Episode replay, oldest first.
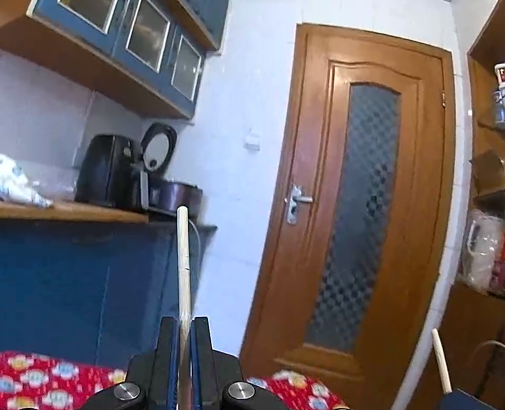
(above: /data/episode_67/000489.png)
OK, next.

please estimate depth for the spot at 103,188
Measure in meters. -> Approximately 1.10 m.
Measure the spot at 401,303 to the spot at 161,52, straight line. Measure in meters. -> About 1.56 m apart.
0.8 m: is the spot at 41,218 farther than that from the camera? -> No
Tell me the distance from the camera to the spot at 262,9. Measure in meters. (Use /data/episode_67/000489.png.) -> It's 1.67 m away.
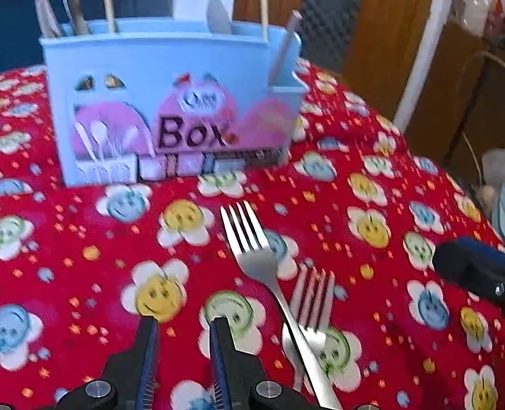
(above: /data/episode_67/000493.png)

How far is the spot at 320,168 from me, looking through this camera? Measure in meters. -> The spot at 320,168 sits about 0.28 m away.
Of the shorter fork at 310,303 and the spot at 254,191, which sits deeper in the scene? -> My answer is the spot at 254,191.
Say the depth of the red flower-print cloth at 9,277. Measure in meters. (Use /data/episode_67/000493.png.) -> Depth: 0.15 m.
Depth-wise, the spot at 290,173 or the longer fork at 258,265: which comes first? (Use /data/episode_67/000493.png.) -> The longer fork at 258,265, by the look of it.
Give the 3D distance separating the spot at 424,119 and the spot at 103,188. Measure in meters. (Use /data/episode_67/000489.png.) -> About 1.49 m, straight-line.
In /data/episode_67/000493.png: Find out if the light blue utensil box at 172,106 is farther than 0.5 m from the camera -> No
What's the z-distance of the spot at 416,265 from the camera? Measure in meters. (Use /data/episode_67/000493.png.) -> Somewhere near 0.22 m.
